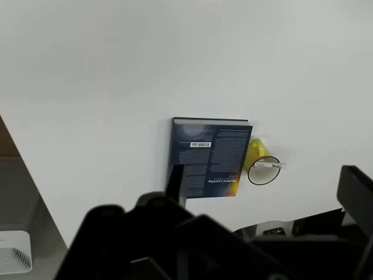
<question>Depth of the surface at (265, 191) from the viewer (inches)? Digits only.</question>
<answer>36.5</answer>
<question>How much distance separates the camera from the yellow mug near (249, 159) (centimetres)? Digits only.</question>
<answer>77.3</answer>
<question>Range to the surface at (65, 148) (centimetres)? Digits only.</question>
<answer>71.4</answer>
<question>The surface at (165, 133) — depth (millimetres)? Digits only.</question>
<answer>745</answer>
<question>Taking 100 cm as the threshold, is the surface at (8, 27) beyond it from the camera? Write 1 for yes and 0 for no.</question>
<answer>0</answer>
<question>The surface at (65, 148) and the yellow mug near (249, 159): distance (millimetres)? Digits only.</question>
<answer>471</answer>
